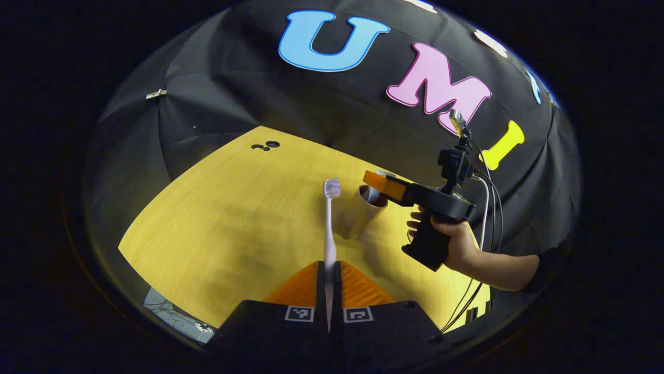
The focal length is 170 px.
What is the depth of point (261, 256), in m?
0.26
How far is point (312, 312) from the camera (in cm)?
6.1
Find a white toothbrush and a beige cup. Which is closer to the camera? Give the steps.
White toothbrush: at (330, 257), depth ≈ 13.5 cm
Beige cup: at (360, 212), depth ≈ 33.9 cm
Compare the depths: 13.5 < 33.9
Closer to the camera: white toothbrush
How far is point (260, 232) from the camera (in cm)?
29.6
